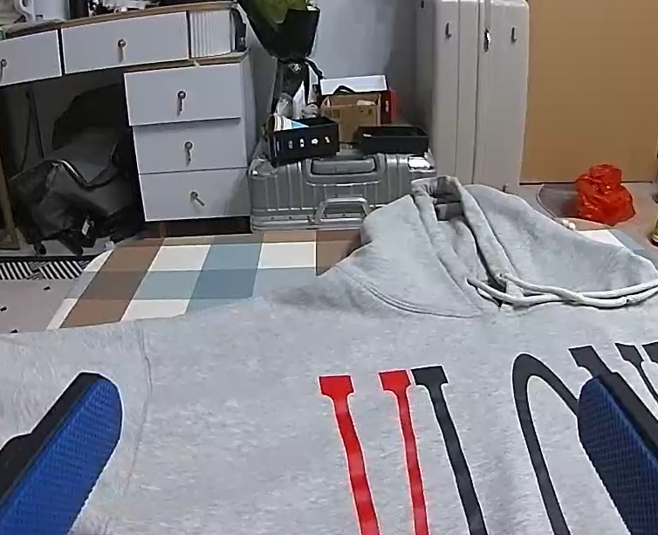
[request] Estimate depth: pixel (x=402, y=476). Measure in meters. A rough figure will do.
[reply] 0.30 meters.
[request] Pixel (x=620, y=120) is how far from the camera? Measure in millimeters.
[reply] 1850 millimeters.
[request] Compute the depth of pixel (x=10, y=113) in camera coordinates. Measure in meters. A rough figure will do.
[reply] 1.68 meters.
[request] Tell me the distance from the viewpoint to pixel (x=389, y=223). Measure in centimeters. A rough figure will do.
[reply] 57 centimeters.
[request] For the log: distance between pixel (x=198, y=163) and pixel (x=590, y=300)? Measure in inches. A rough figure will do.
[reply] 48 inches.
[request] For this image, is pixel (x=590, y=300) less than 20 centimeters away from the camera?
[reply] No.
